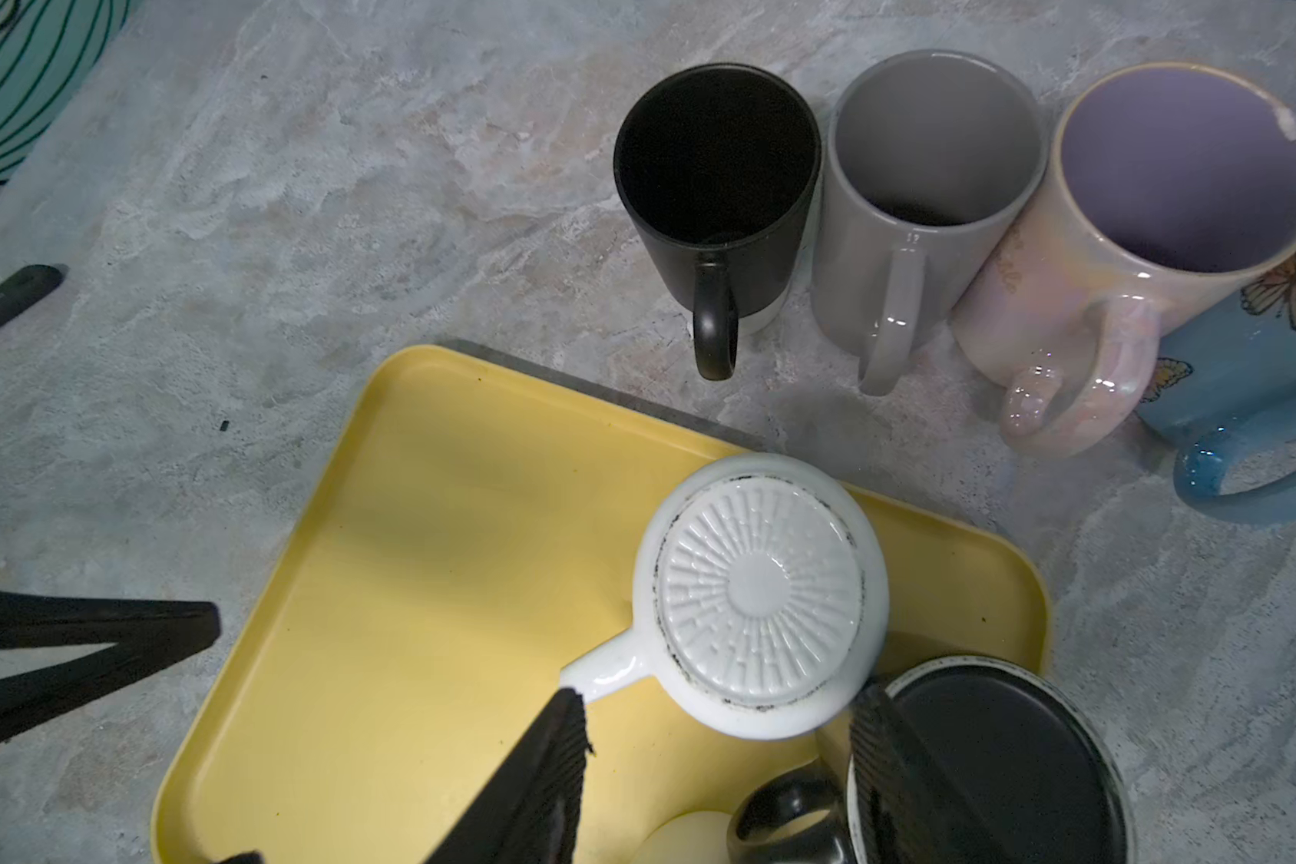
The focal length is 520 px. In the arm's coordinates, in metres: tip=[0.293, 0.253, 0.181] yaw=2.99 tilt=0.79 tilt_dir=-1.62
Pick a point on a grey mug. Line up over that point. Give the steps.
Grey mug: pixel (937, 138)
Spot straight below the gripper: (735, 665)
Error right in the picture: about 0.093 m
Error up in the picture: about 0.200 m
Picture right, in the arm's axes = (cos(yaw), sin(yaw)) = (cos(2.99), sin(2.99)) = (-0.989, 0.151)
Picture up, in the arm's axes = (-sin(yaw), cos(yaw)) = (-0.151, -0.989)
Move = error right * picture right + error up * picture up = 0.093 * (-0.989, 0.151) + 0.200 * (-0.151, -0.989) = (-0.122, -0.184) m
Target = tip + move = (0.293, 0.253) + (-0.122, -0.184) = (0.171, 0.069) m
Length of the move = sqrt((-0.122)^2 + (-0.184)^2) = 0.221 m
Lined up before moving (within 0.02 m)? 0.221 >= 0.02, so no
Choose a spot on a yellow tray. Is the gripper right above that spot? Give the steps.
Yellow tray: pixel (451, 577)
Spot straight below the gripper: (735, 665)
Error right in the picture: about -0.157 m
Error up in the picture: about 0.032 m
Picture right, in the arm's axes = (cos(yaw), sin(yaw)) = (cos(2.99), sin(2.99)) = (-0.989, 0.151)
Picture up, in the arm's axes = (-sin(yaw), cos(yaw)) = (-0.151, -0.989)
Move = error right * picture right + error up * picture up = -0.157 * (-0.989, 0.151) + 0.032 * (-0.151, -0.989) = (0.150, -0.055) m
Target = tip + move = (0.293, 0.253) + (0.150, -0.055) = (0.443, 0.198) m
Length of the move = sqrt(0.150^2 + (-0.055)^2) = 0.160 m
Lined up (within 0.02 m)? 0.160 >= 0.02, so no
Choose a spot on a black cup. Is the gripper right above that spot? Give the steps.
Black cup: pixel (718, 151)
Spot straight below the gripper: (735, 665)
Error right in the picture: about -0.005 m
Error up in the picture: about 0.220 m
Picture right, in the arm's axes = (cos(yaw), sin(yaw)) = (cos(2.99), sin(2.99)) = (-0.989, 0.151)
Picture up, in the arm's axes = (-sin(yaw), cos(yaw)) = (-0.151, -0.989)
Move = error right * picture right + error up * picture up = -0.005 * (-0.989, 0.151) + 0.220 * (-0.151, -0.989) = (-0.028, -0.218) m
Target = tip + move = (0.293, 0.253) + (-0.028, -0.218) = (0.265, 0.035) m
Length of the move = sqrt((-0.028)^2 + (-0.218)^2) = 0.220 m
Lined up (within 0.02 m)? 0.220 >= 0.02, so no
